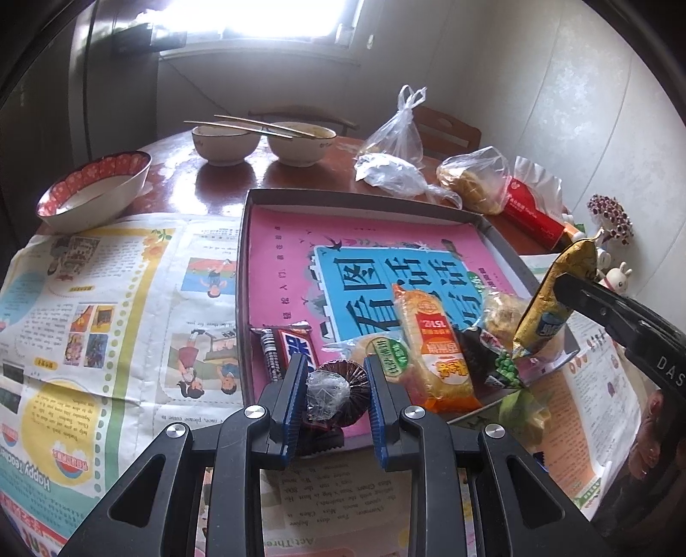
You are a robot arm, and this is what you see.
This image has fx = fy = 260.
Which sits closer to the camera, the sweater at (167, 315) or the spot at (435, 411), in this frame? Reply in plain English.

No sweater in view, so I can't say.

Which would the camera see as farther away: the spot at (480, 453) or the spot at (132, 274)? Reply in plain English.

Comparing the spot at (132, 274) and the spot at (480, 453), the more distant object is the spot at (132, 274).

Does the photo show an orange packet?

yes

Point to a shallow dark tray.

(343, 196)

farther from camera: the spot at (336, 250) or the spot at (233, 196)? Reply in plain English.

Of the spot at (336, 250) and the spot at (233, 196), the one farther from the camera is the spot at (233, 196).

